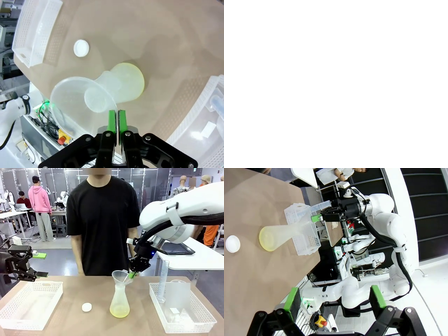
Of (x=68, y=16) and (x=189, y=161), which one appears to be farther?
(x=68, y=16)

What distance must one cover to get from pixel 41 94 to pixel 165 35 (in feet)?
2.450

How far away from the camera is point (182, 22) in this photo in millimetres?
259

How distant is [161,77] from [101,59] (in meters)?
0.180

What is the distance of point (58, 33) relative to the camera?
413 mm

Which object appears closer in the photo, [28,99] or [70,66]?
[70,66]

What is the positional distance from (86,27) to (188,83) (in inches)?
13.30

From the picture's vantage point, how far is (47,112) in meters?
0.740

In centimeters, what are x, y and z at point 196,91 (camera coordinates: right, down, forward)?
(22.0, 1.6, 28.3)

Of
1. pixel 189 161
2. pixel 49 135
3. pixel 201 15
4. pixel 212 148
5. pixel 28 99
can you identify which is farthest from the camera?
pixel 49 135

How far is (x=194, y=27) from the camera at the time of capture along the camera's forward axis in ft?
0.819

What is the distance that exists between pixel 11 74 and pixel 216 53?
101.97 inches

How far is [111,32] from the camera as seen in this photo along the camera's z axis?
0.339 m

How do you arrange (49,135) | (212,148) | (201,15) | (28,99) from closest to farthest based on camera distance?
(201,15)
(212,148)
(28,99)
(49,135)

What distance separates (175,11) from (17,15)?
2.960 meters

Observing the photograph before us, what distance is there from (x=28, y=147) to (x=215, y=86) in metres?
1.374

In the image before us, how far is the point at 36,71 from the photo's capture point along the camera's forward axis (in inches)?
20.09

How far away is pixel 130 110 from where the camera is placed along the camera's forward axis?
369mm

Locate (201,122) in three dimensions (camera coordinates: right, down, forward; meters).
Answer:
(0.252, 0.104, 0.289)

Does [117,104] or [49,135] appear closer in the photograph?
[117,104]

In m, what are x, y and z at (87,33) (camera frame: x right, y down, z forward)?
(-0.076, -0.161, 0.368)

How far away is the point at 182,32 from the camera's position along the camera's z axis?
0.266 m

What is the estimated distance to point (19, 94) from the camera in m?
2.071
